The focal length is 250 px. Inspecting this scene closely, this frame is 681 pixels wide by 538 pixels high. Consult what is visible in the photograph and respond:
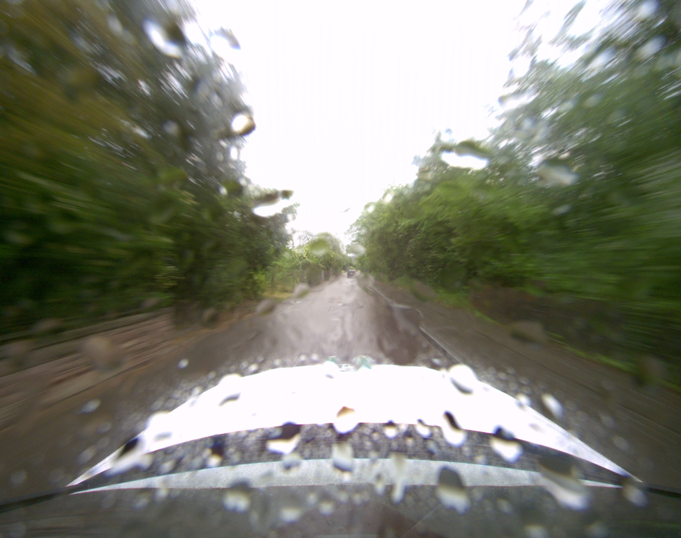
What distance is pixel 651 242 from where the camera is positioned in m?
2.44

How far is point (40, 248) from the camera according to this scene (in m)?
3.00

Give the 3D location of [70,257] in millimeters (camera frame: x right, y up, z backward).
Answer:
(-3114, 110, -2889)

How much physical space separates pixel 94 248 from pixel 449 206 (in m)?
6.60

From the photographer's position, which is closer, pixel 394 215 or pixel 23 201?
pixel 23 201

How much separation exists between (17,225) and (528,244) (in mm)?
7970

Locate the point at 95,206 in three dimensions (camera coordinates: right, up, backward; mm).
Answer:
(-2875, 699, -2934)

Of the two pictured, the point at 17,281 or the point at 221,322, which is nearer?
the point at 17,281

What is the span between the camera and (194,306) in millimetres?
6223

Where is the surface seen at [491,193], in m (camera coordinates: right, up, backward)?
(3.91, 1.95, -6.82)

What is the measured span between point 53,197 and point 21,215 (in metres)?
0.29

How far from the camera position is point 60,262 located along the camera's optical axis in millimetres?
2970

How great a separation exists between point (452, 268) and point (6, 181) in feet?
34.0

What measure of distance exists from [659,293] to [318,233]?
170 feet

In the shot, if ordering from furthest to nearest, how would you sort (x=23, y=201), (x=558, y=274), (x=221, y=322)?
(x=221, y=322)
(x=558, y=274)
(x=23, y=201)

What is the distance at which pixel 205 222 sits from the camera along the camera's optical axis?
5073mm

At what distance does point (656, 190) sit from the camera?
217 cm

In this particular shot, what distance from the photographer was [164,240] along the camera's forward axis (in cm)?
410

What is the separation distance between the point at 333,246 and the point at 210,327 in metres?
51.5

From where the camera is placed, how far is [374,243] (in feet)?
81.8

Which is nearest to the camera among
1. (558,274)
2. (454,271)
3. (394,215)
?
(558,274)

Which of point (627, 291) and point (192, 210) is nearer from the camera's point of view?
point (627, 291)

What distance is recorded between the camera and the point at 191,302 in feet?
20.4
